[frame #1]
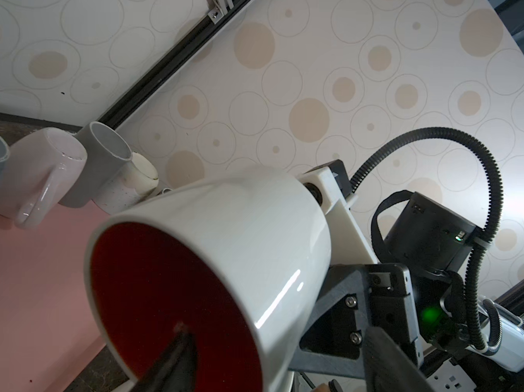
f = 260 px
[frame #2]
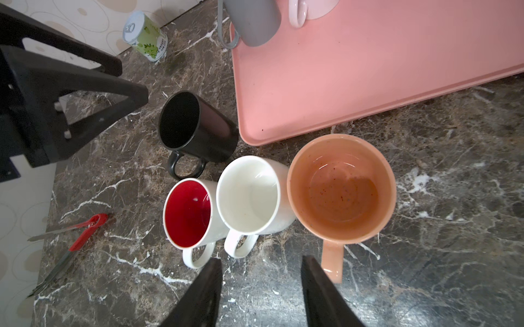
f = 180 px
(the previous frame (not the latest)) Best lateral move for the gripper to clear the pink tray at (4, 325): right.
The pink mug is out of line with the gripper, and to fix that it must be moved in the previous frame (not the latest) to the right.
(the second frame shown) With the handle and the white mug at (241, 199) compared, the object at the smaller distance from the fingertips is the white mug.
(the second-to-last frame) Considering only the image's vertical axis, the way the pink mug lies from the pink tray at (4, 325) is up.
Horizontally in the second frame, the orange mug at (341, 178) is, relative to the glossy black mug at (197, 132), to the right.
